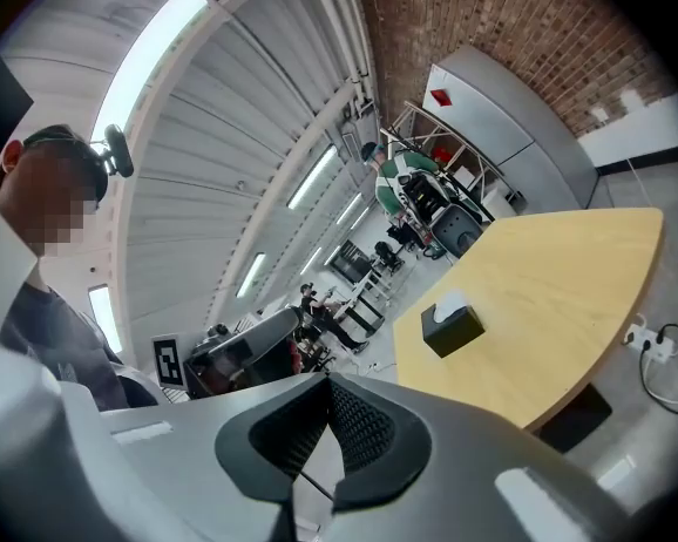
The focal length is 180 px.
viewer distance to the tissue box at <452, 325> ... 0.31 meters
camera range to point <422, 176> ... 1.17 meters
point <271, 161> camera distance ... 2.16 meters
